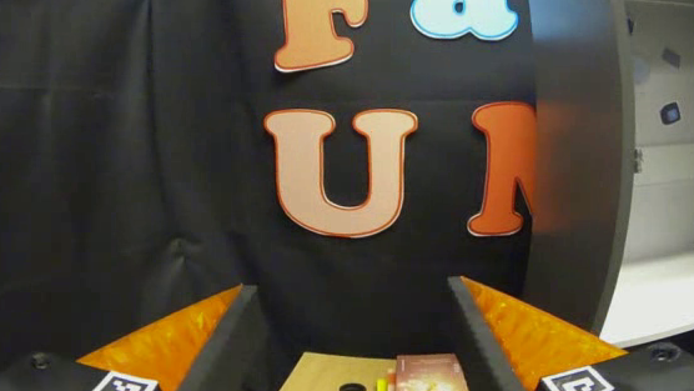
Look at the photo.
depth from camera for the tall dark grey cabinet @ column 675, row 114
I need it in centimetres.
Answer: Somewhere near 53.7 cm.
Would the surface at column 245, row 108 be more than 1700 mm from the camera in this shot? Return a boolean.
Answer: False
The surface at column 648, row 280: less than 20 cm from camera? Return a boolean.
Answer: False
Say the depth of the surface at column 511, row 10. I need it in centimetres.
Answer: Its depth is about 70.8 cm.
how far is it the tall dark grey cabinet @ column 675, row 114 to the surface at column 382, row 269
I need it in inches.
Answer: Best guess: 28.2 in.
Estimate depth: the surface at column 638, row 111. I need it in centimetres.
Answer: 55.6 cm.
